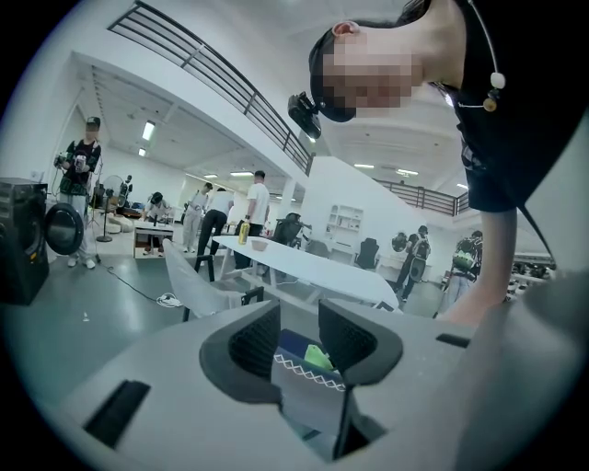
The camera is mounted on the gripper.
1. I'd like the distance from the camera to the chair at pixel <201, 287>. No need to be exact. Tell me briefly.
Around 42 centimetres.
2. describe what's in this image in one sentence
A fisheye view of a bright white room with a railed upper level, where a person with a blurred face and a head-mounted device leans in close over the black gripper jaws while several other people stand or work around tables and chairs in the background.
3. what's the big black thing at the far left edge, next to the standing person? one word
Speaker
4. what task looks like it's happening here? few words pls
Unclear, maybe setting up or testing a gripper
5. Next, the distance between pixel <294, 237> and the chair at pixel <201, 287>. No need to be exact. Tell me briefly.
Somewhere around 193 centimetres.
